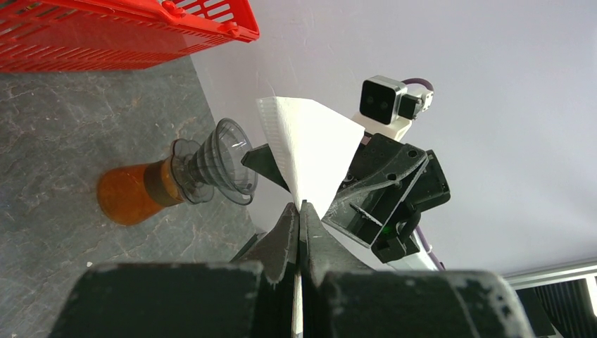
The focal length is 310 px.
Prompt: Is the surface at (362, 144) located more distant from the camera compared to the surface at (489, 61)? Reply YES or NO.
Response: NO

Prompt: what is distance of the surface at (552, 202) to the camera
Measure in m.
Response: 0.72

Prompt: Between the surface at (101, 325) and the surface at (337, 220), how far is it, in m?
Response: 0.22

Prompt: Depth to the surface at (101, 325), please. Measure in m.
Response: 0.03

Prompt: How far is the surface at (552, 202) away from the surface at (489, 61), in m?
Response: 0.37

